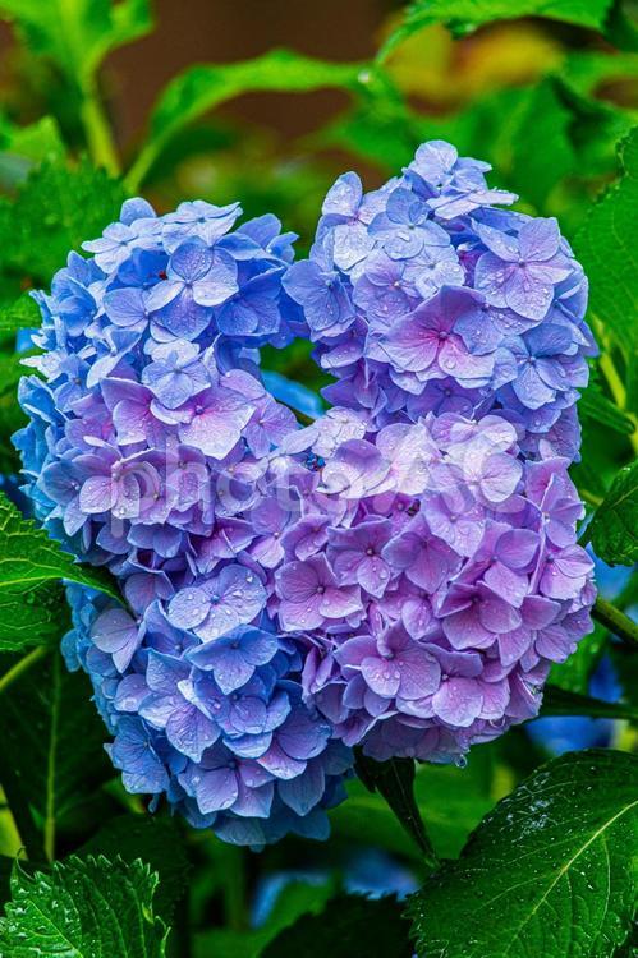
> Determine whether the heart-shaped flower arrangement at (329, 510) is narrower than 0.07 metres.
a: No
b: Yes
a
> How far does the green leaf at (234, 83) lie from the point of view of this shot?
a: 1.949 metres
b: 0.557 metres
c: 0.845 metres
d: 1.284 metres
c
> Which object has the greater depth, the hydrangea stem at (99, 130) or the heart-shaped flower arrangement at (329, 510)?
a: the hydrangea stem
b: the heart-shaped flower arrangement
a
